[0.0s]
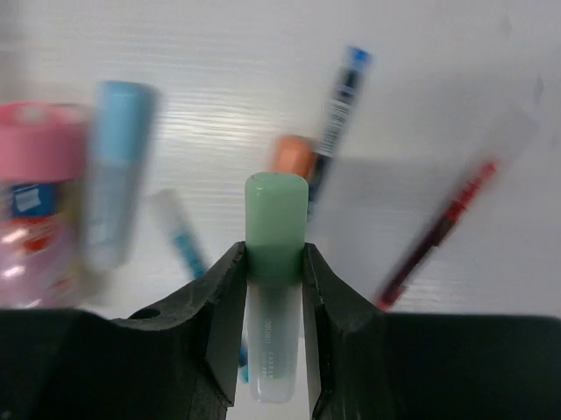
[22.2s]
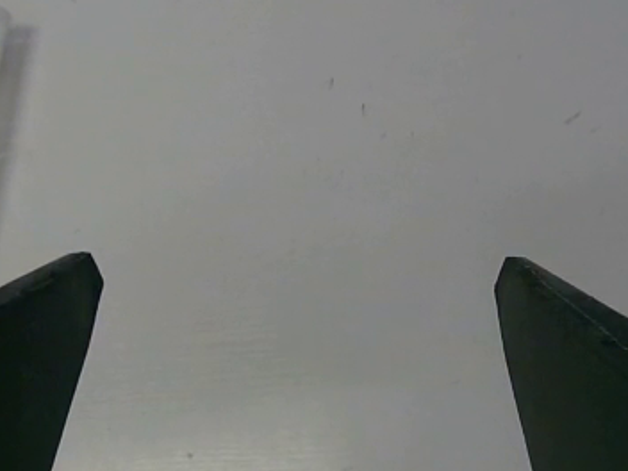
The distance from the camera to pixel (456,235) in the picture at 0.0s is 7.8 inches.
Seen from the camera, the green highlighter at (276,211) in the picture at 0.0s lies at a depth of 5.2 inches.
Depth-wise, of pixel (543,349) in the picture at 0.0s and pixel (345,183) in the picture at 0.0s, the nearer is pixel (543,349) in the picture at 0.0s.
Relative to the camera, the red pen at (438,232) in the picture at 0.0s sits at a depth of 7.8 inches.
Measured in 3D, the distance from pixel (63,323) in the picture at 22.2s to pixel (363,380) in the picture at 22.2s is 12.7 inches.
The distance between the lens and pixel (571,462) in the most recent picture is 4.3 inches.
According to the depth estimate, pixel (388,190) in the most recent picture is 19.2 inches from the camera.
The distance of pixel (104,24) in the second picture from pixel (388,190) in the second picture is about 12.3 inches.
